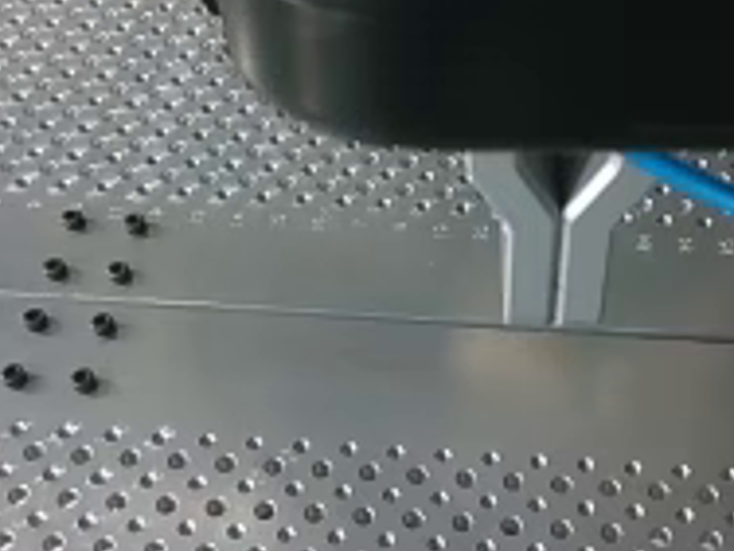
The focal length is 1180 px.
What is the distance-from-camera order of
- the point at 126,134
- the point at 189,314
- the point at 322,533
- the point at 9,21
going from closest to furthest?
the point at 322,533, the point at 189,314, the point at 126,134, the point at 9,21

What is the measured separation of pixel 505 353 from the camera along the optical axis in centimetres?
53.0

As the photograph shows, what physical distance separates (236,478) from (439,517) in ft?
0.281

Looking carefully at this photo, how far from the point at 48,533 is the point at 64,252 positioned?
146 millimetres

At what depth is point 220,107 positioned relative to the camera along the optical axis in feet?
2.094

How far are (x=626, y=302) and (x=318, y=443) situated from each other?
0.515 feet

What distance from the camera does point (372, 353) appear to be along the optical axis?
21.00 inches

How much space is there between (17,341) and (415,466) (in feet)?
0.621

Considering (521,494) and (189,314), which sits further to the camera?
(189,314)

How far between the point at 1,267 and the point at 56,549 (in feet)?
0.492

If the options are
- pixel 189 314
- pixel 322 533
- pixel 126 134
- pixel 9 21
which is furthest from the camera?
pixel 9 21

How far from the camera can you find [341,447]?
1.659ft

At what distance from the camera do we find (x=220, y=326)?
547 millimetres

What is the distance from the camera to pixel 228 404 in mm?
521

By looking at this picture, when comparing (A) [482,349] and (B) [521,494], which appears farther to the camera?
(A) [482,349]

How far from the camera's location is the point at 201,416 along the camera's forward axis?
0.519 meters

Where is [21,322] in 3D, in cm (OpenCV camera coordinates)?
(-15.5, 2.1, 55.4)

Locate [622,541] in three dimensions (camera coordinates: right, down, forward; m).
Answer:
(0.102, 0.106, 0.471)

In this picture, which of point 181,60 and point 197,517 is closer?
point 197,517

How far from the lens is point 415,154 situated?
23.99 inches

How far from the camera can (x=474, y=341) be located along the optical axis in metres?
0.535

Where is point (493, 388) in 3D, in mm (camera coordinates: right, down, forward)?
(56, 50, 520)

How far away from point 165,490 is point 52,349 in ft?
0.303
